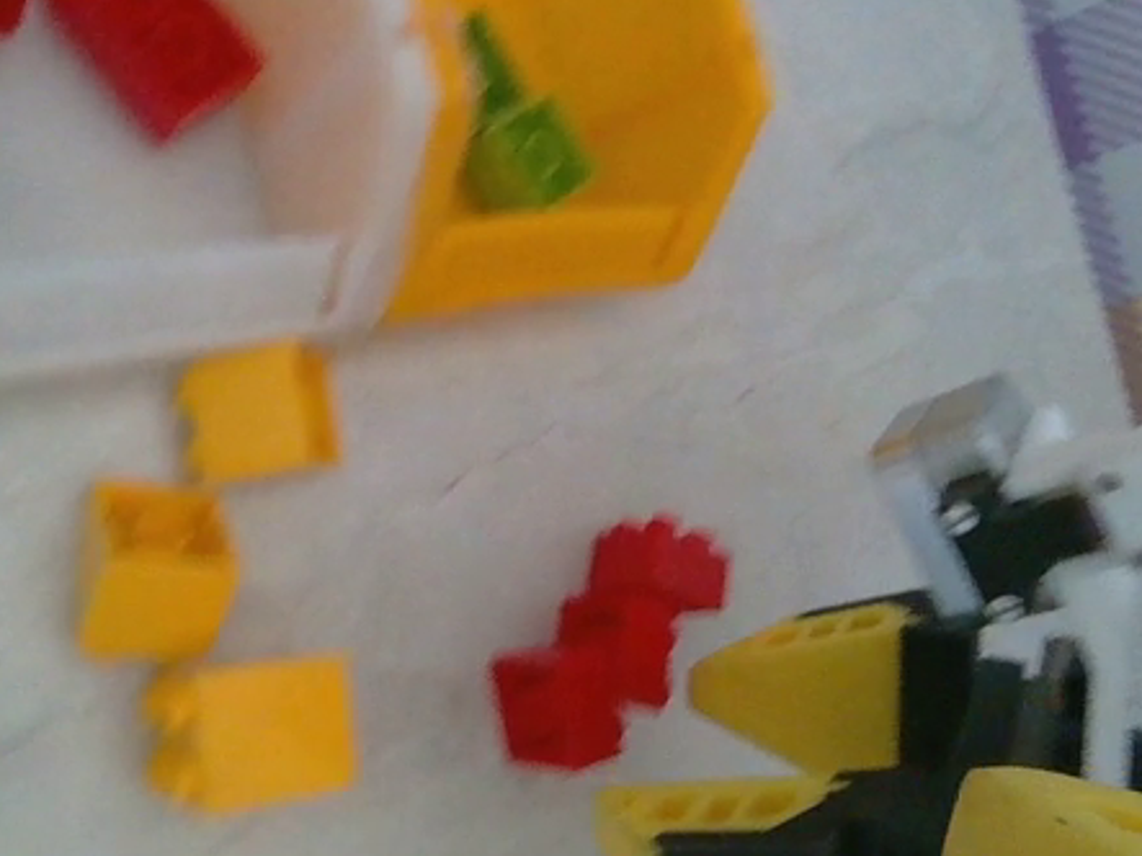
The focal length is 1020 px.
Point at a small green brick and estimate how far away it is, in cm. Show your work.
Pixel: (529, 163)
Endpoints: (470, 187), (574, 136)
Size in pixels = sqrt((574 - 470)^2 + (187 - 136)^2) = 116 px
Real size: about 3.9 cm
Distance = focal length * real size / size in pixels = 1020 * 3.9 / 116 = 34.3 cm
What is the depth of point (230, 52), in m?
0.264
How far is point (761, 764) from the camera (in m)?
0.356
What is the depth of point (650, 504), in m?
0.350
